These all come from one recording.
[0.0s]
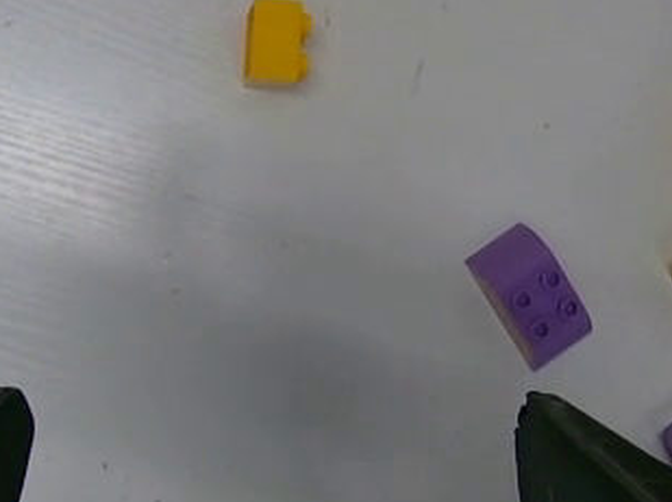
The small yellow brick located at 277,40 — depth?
It's roughly 0.335 m from the lens.

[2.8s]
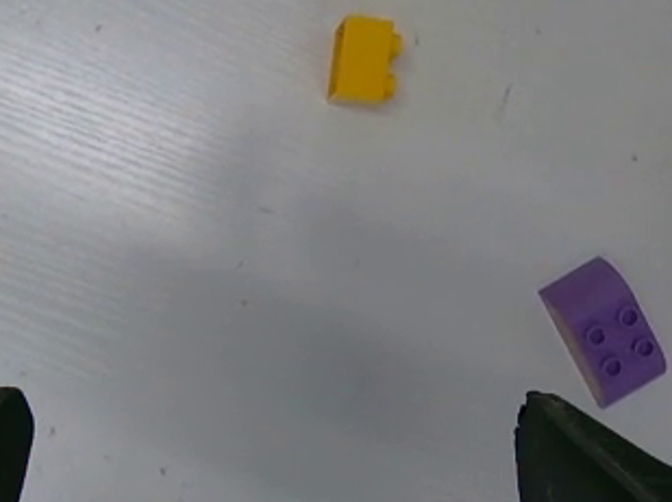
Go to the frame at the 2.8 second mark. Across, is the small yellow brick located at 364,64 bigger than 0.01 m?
yes

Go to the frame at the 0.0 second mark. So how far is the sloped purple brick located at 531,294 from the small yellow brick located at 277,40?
About 0.153 m, straight-line.

